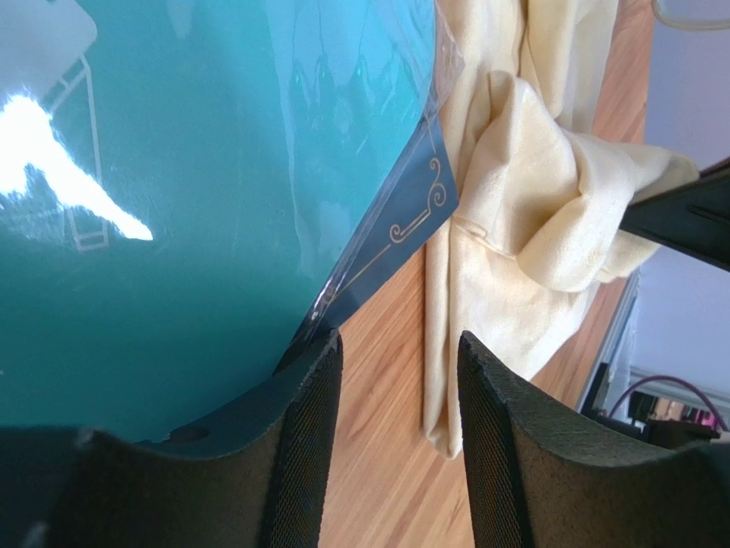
- Tell me the distance between the camera and the surface at column 102, row 384. (in centimeters)
- It's roughly 9.5 centimetres from the lens.
- Which is at less depth: the surface at column 531, row 163 or the surface at column 630, row 192?
- It's the surface at column 531, row 163.
- How far into the scene is the surface at column 418, row 197, counting from the camera in centimeters?
- Estimated at 16.7 centimetres.
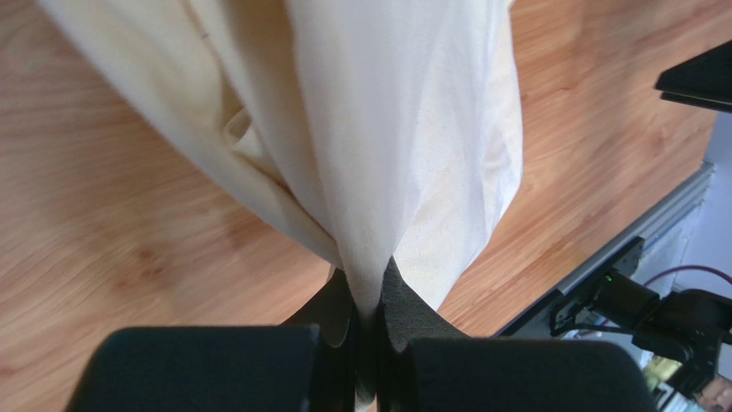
- Tell me the distance between the camera and the surface at column 301, row 265. (in centimeters)
- It's roughly 23.8 centimetres from the lens.
- Which is at less depth: the surface at column 538, row 54 or the surface at column 421, row 161?
- It's the surface at column 421, row 161.
- How far into the scene is the surface at column 628, row 71, counting from the camera in centimeters?
- Estimated at 35.6 centimetres.
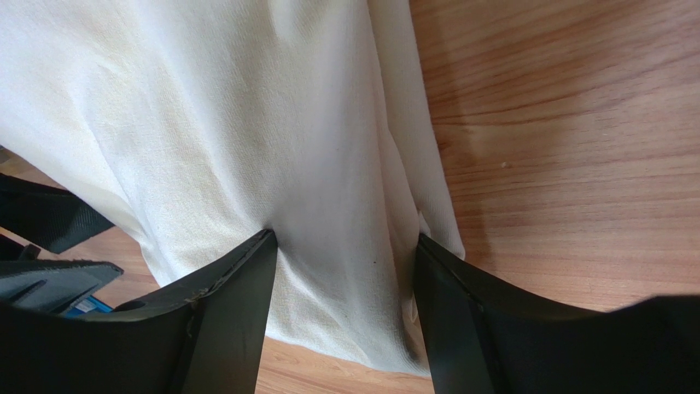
- Tell me the distance between the camera and the surface at column 316, row 34. (in centimeters)
- It's roughly 10.4 centimetres from the lens.
- Which is at less depth: the surface at column 187, row 83 or the surface at column 132, row 305?
- It's the surface at column 132, row 305.
- How far into the scene is the surface at column 144, row 196, counting from the camera in centimeters?
- Estimated at 18.0 centimetres.
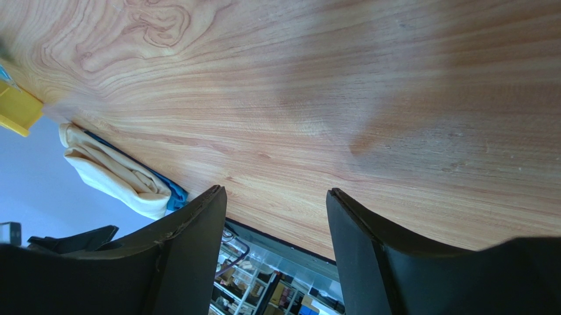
- Tell me the distance between the camera and the surface at column 99, row 240. (in centimeters)
- It's roughly 51.0 centimetres from the lens.
- Which is at less depth: the surface at column 50, row 95 or the surface at column 197, row 106?
- It's the surface at column 197, row 106.
- How far into the scene is the surface at column 75, row 20, counting from the camera in centimeters?
- Estimated at 16.2 centimetres.
